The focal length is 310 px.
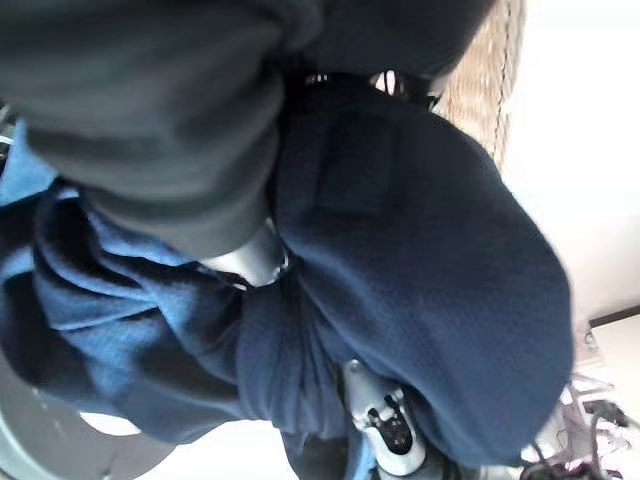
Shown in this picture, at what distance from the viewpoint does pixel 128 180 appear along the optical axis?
0.211ft

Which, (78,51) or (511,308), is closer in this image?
(78,51)

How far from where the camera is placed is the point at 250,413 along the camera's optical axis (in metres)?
0.10

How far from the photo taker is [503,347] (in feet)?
0.27

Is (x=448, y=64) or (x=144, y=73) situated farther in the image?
(x=448, y=64)

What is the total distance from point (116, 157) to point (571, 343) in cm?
11.7

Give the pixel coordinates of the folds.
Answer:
(420, 301)

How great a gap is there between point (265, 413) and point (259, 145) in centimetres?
8.4

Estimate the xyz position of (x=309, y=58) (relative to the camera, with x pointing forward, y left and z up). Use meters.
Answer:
(0.077, -0.001, 0.048)

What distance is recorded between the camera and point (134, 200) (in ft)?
0.24

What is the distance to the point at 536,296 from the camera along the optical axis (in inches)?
3.13

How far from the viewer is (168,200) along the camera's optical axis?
0.232ft

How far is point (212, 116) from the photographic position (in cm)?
5.6

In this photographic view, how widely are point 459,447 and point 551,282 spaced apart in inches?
2.35

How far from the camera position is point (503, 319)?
0.263 feet

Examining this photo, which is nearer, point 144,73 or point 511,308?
point 144,73

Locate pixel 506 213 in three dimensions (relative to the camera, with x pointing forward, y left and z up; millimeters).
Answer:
(82, -52, 11)
